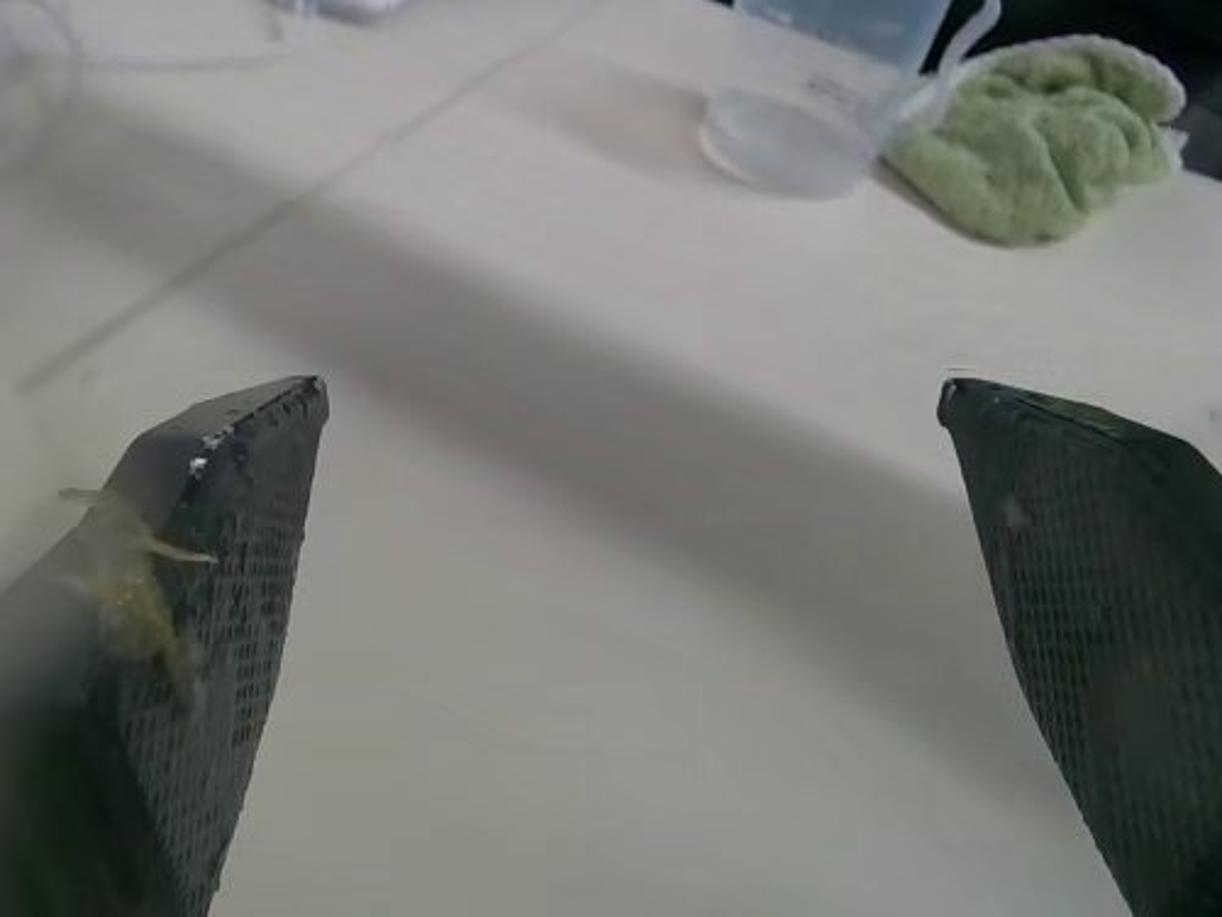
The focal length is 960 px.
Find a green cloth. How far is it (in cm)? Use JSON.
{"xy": [1040, 137], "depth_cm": 43.8}
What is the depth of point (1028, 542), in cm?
8.3
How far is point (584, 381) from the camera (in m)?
0.311
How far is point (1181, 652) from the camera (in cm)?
6.4
